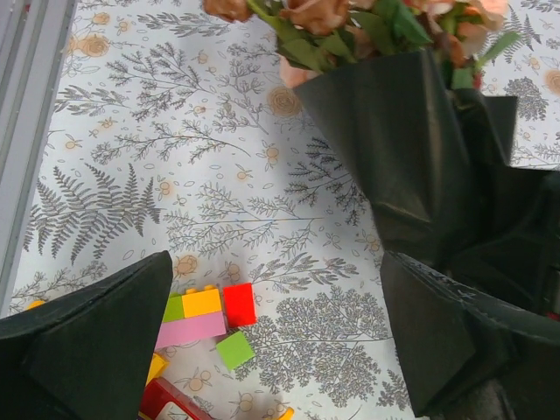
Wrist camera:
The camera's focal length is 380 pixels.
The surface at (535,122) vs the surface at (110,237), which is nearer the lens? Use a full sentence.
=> Comparing the surface at (535,122) and the surface at (110,237), the smaller distance from the camera belongs to the surface at (110,237).
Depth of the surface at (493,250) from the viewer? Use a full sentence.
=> Measured from the camera, the surface at (493,250) is 236 millimeters away.
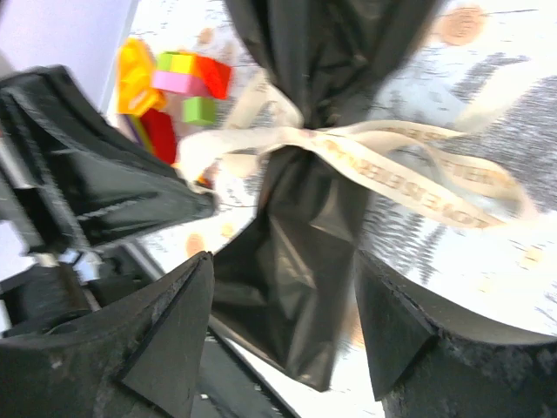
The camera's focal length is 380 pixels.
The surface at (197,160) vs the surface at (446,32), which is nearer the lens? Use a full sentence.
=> Comparing the surface at (197,160) and the surface at (446,32), the smaller distance from the camera belongs to the surface at (197,160).
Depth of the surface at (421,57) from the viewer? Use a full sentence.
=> Measured from the camera, the surface at (421,57) is 282 millimeters away.
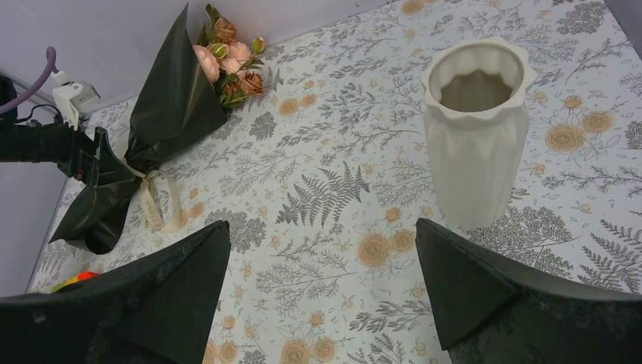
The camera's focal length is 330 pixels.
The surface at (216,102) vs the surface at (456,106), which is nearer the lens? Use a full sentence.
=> Comparing the surface at (216,102) and the surface at (456,106), the smaller distance from the camera belongs to the surface at (456,106).
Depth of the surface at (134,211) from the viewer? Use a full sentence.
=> Measured from the camera, the surface at (134,211) is 653 millimeters away.
